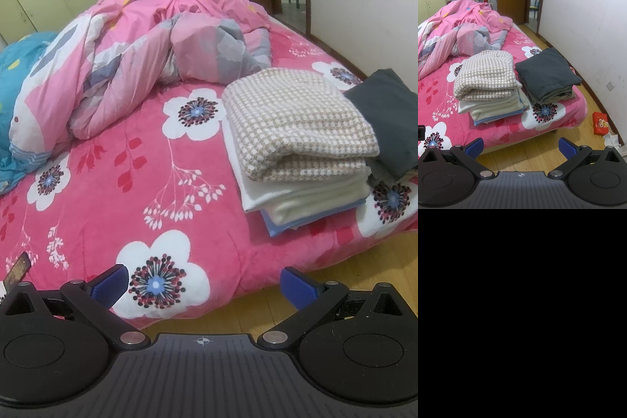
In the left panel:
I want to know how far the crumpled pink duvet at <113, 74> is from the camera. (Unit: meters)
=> About 0.694 meters from the camera.
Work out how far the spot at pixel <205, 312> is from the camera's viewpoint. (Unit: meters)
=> It's 0.519 meters away.
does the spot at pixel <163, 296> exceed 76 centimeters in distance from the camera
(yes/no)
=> no
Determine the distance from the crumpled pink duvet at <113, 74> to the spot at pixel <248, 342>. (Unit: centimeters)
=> I'd say 87.5 centimeters.
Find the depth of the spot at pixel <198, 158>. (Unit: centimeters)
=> It's about 64.4 centimeters away.
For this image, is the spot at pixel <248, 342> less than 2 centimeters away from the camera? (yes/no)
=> no
